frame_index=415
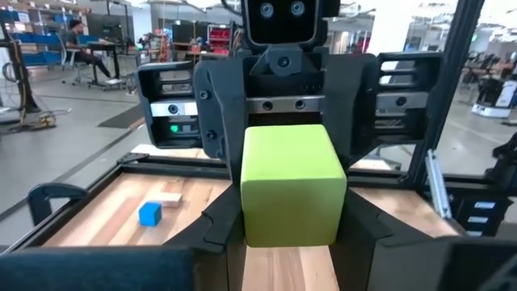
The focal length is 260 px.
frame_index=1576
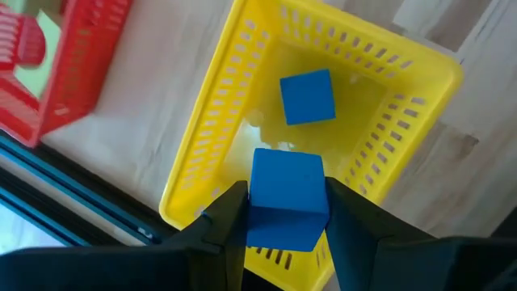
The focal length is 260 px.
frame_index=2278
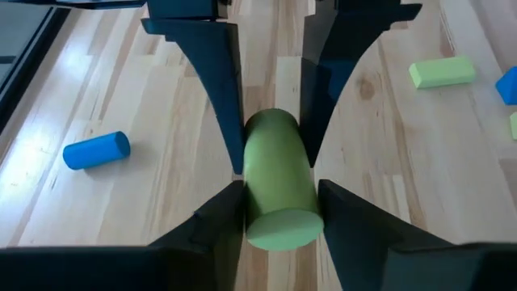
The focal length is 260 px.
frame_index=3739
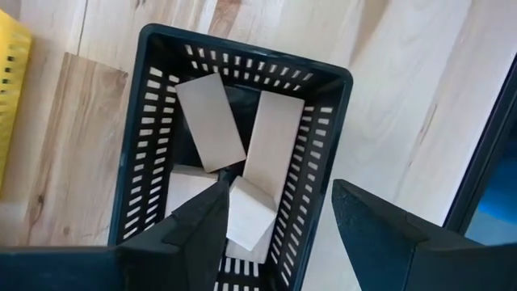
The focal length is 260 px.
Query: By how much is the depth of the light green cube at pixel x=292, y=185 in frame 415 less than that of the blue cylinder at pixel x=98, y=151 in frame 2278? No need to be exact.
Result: 217 millimetres
